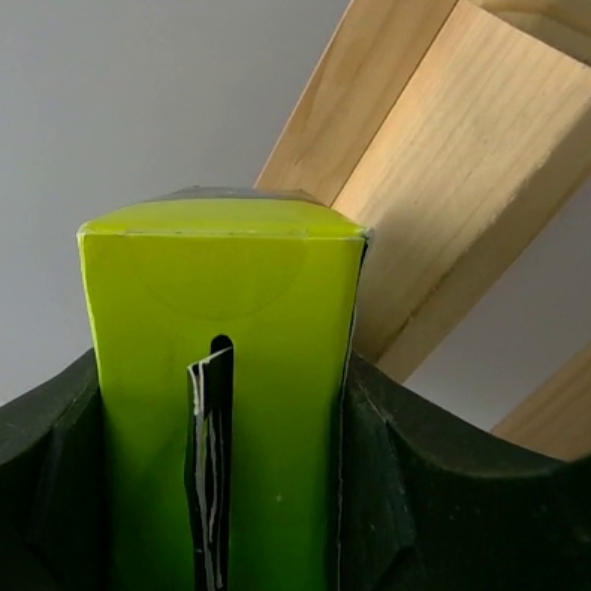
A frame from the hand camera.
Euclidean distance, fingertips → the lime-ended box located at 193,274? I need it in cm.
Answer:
I'd put it at 5.3 cm.
